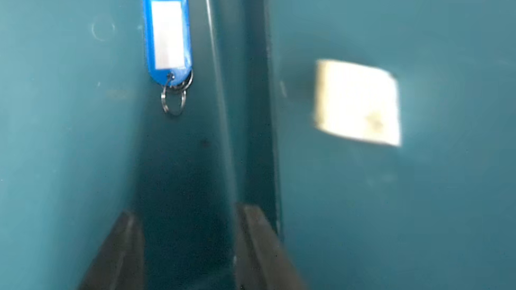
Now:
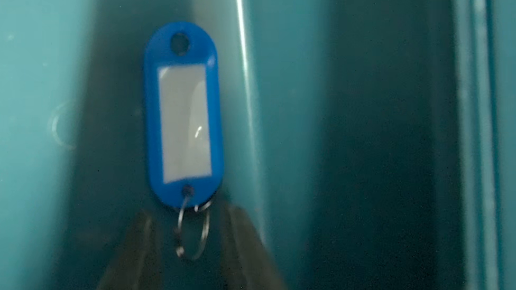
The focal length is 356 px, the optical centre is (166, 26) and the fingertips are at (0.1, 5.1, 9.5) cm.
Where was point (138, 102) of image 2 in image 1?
[140, 22]
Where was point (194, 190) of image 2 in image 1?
[173, 76]
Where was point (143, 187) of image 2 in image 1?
[144, 71]
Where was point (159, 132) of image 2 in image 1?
[152, 39]
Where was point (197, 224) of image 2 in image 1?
[176, 95]
